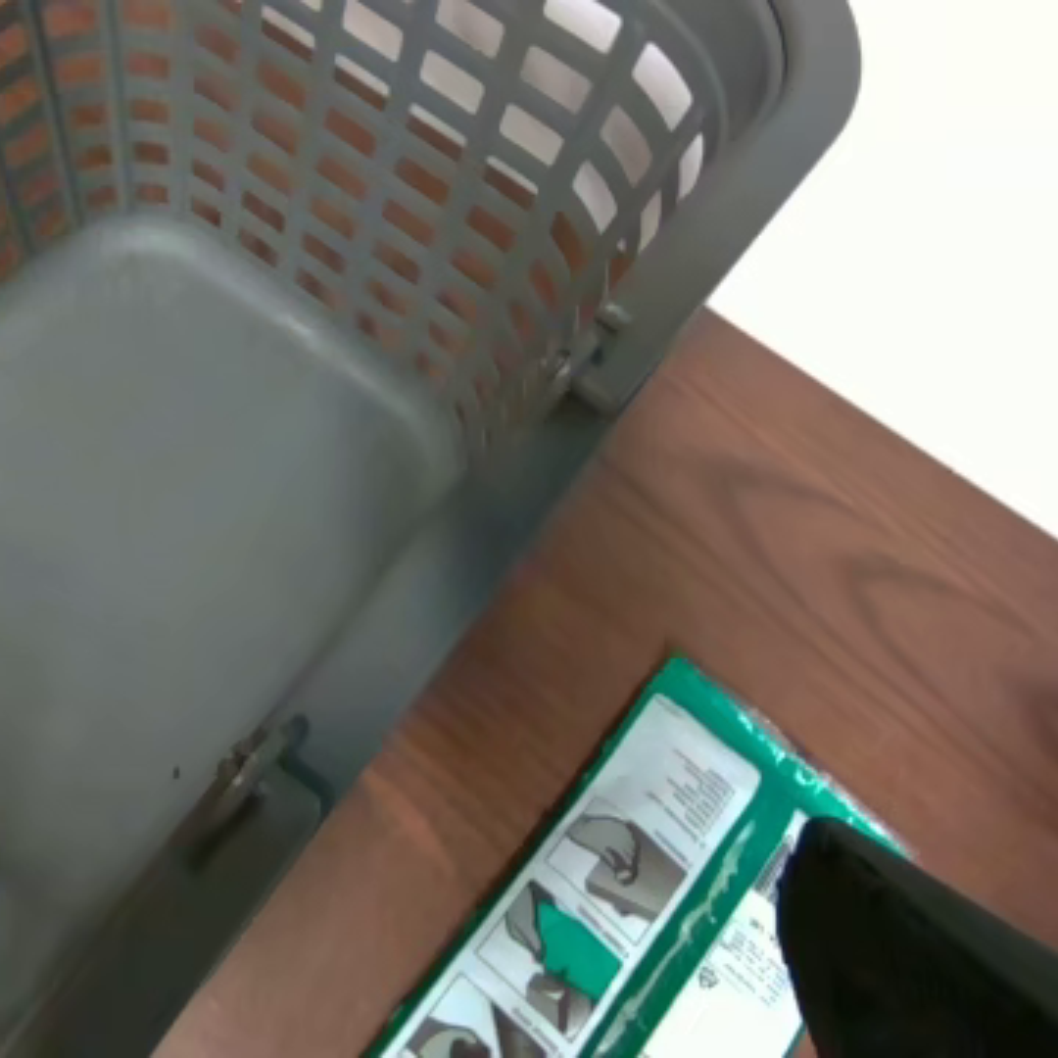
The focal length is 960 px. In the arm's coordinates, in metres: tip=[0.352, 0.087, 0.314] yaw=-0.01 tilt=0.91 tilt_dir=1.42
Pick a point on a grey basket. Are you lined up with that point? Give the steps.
Grey basket: pixel (119, 442)
Going straight down, the gripper lands at: (237, 952)
Gap right in the picture ≈ -0.072 m
Gap up in the picture ≈ 0.219 m
Picture right, in the arm's axes = (cos(yaw), sin(yaw)) = (cos(-0.01), sin(-0.01)) = (1.000, -0.010)
Picture up, in the arm's axes = (-sin(yaw), cos(yaw)) = (0.010, 1.000)
Move = gap right · picture right + gap up · picture up = -0.072 · (1.000, -0.010) + 0.219 · (0.010, 1.000) = (-0.070, 0.220) m
New position = tip + move = (0.352, 0.087) + (-0.070, 0.220) = (0.282, 0.307) m
Distance to move = √((-0.070)² + 0.220²) = 0.231 m
Lined up (within 0.02 m)? 0.231 ≥ 0.02, so no
